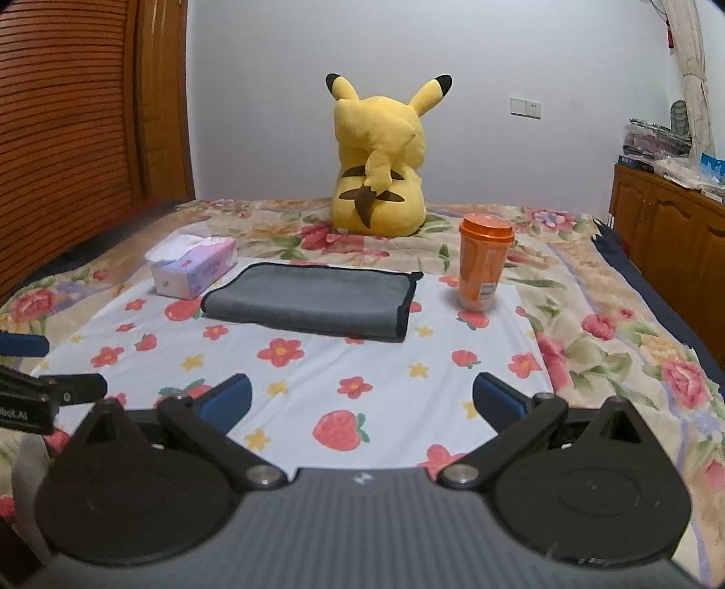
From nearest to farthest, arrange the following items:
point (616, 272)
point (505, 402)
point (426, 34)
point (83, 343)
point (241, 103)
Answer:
1. point (505, 402)
2. point (83, 343)
3. point (616, 272)
4. point (426, 34)
5. point (241, 103)

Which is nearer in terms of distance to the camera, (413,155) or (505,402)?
(505,402)

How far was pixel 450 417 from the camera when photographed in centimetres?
31.4

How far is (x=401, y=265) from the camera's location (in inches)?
26.66

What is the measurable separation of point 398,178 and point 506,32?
4.399ft

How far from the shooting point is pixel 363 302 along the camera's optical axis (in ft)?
1.571

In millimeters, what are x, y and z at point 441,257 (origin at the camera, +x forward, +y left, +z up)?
(726, -167, 90)

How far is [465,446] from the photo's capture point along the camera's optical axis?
0.921 ft

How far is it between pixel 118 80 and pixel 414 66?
138.0 cm

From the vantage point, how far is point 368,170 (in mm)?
730

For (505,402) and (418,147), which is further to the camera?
(418,147)

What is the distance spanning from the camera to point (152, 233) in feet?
2.607

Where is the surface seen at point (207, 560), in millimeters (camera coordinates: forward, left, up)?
(32, 22, -37)

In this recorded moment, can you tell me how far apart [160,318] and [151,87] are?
5.657ft

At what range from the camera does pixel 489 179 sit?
5.403 feet

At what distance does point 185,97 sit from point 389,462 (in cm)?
226.3

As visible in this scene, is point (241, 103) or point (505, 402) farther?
point (241, 103)

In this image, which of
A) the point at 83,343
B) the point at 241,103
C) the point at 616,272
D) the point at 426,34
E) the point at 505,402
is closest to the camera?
the point at 505,402

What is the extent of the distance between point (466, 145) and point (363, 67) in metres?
0.691

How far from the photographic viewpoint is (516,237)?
850mm

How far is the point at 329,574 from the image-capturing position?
0.033 metres

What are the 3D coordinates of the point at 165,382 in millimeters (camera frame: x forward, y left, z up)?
(340, 238, -100)

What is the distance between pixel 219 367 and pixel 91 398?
0.724 ft
